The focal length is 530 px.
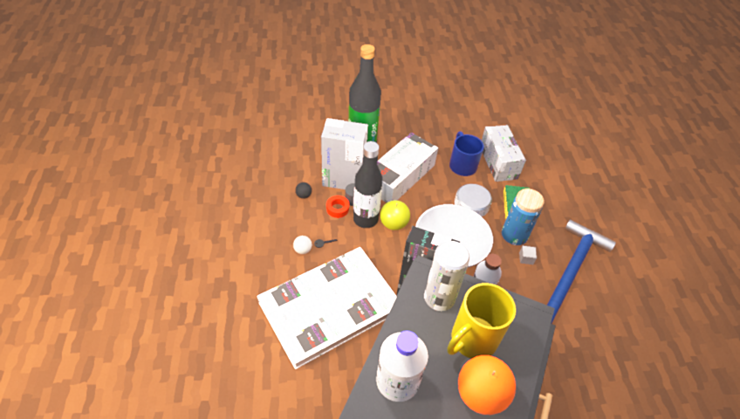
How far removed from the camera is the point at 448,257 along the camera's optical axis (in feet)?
2.595

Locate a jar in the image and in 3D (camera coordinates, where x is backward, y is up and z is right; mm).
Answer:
(523,216), at (-1126, -16, 328)

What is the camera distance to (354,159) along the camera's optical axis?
1.204 m

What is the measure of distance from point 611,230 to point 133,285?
108.2cm

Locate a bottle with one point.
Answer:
(367, 188)

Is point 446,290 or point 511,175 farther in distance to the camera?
point 511,175

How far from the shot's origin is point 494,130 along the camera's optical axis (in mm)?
1352

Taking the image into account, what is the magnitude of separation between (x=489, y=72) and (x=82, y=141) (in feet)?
3.830

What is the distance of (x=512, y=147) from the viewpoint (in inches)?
51.79

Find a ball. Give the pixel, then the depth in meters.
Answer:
(302, 244), 1.133 meters

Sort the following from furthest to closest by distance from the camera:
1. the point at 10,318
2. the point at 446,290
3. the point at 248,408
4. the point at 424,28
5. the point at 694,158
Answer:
the point at 424,28 > the point at 694,158 > the point at 10,318 > the point at 248,408 > the point at 446,290

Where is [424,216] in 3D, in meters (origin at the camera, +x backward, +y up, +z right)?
(-1.197, -0.015, 0.124)

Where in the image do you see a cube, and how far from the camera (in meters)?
(527,255), 1.156 meters

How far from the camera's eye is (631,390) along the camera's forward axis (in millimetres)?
1002

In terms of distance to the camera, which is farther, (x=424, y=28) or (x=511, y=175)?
(x=424, y=28)

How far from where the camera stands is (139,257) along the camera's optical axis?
1.133 m

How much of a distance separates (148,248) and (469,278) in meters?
0.696

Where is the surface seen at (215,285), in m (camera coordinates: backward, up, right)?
(-1.099, -0.160, -0.324)

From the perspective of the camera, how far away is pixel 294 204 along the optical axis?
125.1 centimetres

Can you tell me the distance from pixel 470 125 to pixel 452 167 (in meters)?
0.192

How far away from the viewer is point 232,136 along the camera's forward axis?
1388 mm
